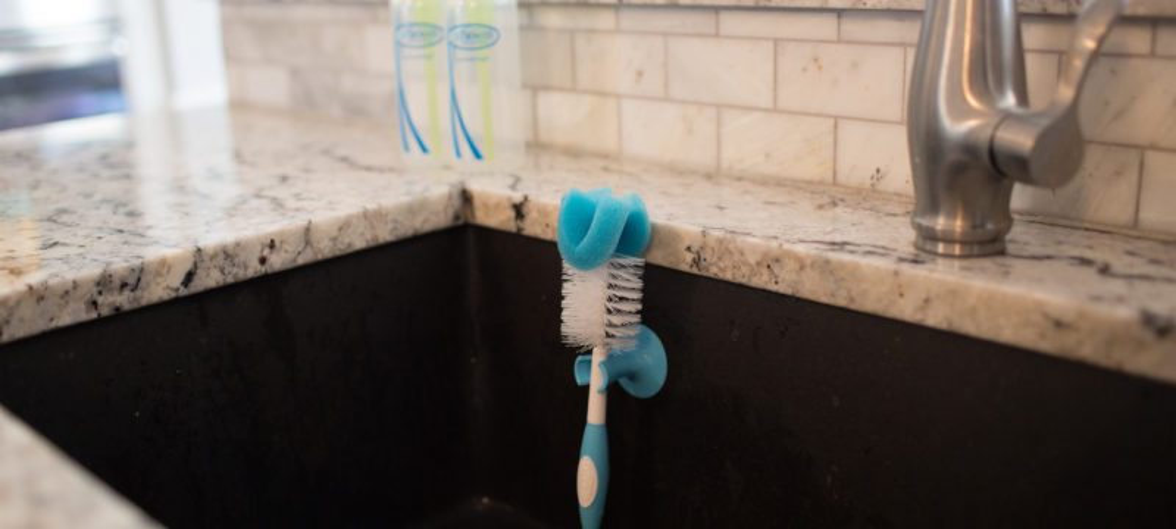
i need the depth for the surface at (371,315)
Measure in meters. roughly 1.125 meters
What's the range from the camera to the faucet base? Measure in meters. roughly 0.928 meters
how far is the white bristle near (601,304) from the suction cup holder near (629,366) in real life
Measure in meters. roughly 0.053 meters
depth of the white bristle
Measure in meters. roughly 1.009 meters
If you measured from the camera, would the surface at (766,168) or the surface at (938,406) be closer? the surface at (938,406)
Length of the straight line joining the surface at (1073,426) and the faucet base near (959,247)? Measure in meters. roughly 0.124 meters
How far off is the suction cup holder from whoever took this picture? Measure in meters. roughly 1.037 meters
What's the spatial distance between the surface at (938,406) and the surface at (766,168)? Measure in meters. roughly 0.298 meters
